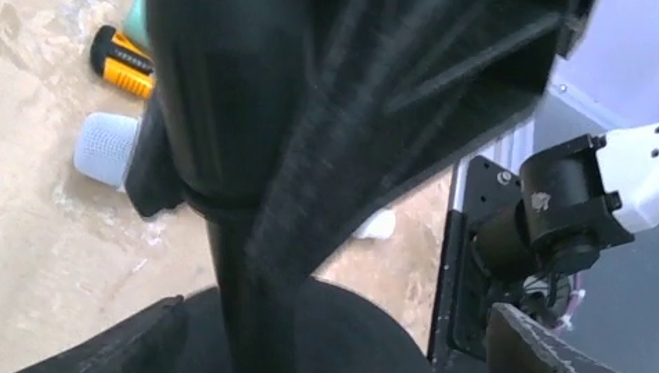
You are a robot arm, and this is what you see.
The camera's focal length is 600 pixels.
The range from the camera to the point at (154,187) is 11.2 centimeters.
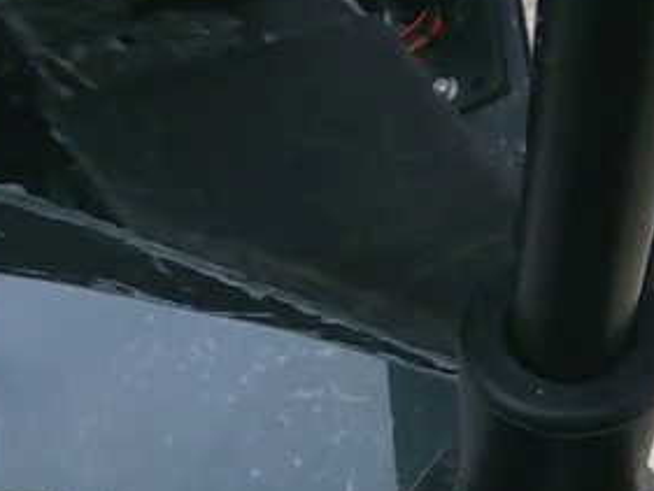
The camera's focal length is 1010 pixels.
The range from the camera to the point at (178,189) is 10.9 centimeters.
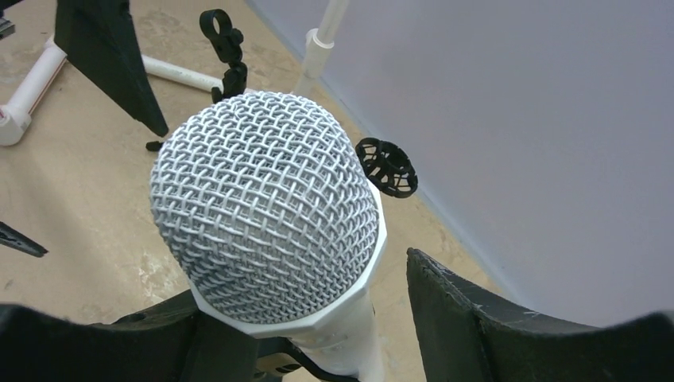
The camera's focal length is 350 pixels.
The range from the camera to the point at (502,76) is 49.6 centimeters.
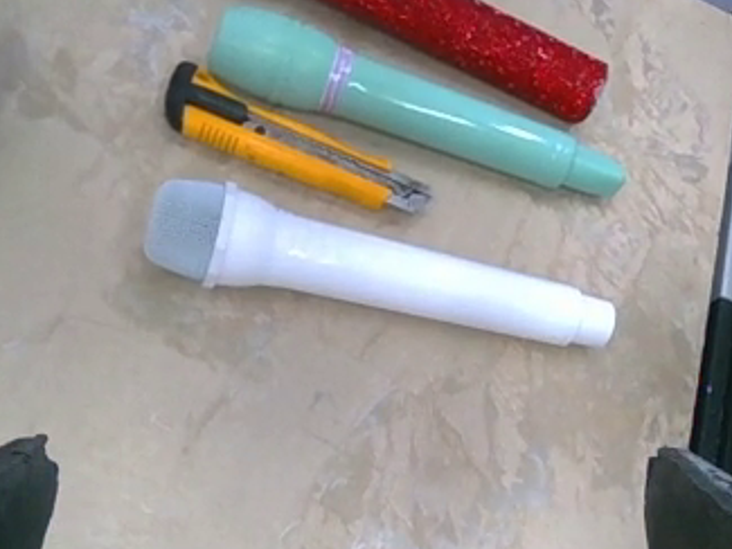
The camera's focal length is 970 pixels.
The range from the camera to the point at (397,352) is 47.6 centimeters.
